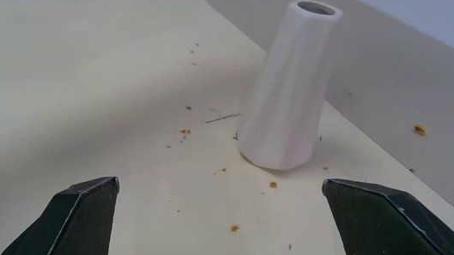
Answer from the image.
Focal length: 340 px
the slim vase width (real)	6 cm
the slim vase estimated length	15 cm
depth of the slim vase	28 cm
